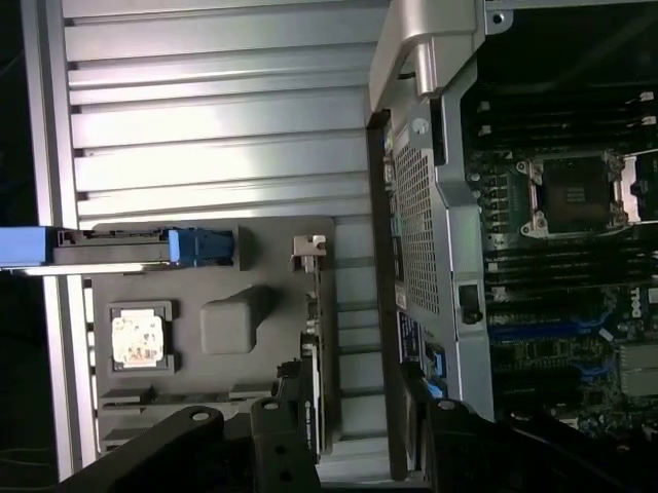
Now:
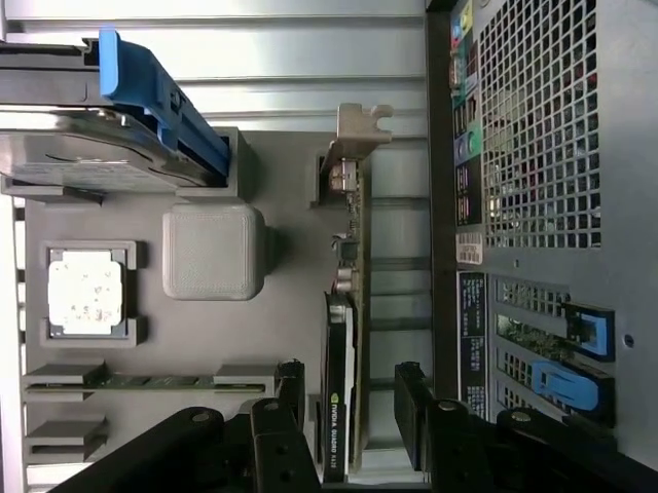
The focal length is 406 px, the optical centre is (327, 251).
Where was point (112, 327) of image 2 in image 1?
[157, 361]
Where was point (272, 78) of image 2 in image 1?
[259, 177]
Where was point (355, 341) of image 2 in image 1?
[318, 367]
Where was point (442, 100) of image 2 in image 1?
[380, 190]
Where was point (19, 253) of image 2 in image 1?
[88, 311]
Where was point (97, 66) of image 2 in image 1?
[166, 241]
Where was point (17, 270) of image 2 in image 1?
[87, 323]
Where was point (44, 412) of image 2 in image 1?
[111, 422]
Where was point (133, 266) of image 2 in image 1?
[169, 319]
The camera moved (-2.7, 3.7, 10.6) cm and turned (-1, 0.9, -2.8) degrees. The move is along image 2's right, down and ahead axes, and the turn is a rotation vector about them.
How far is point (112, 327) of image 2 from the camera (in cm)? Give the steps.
Same point in image 1: (157, 361)
Lens distortion: small
Corrected for the turn = (157, 361) rotated by (1, -0.9, 2.8) degrees = (145, 346)
Disparity in x = 145 − 112 = 33 px
Pixels from centre = 145 − 327 = -182 px
Depth = (focal length × move right − pixels from centre × move ahead) / disparity = (406 × (-2.7) − (-182) × 10.6) / 33 = (-1096.2 − (-1929.2)) / 33 = 833 / 33 = 25.2 cm
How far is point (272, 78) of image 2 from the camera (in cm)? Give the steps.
Same point in image 1: (259, 177)
Lens distortion: small
Corrected for the turn = (259, 177) rotated by (1, -0.9, 2.8) degrees = (256, 166)
Disparity in y = 166 − 78 = 88 px
Pixels from centre = 166 − 251 = -85 px
Depth = (focal length × move down − pixels from centre × move ahead) / disparity = (406 × 3.7 − (-85) × 10.6) / 88 = (1502.2 − (-901)) / 88 = 2403.2 / 88 = 27.3 cm
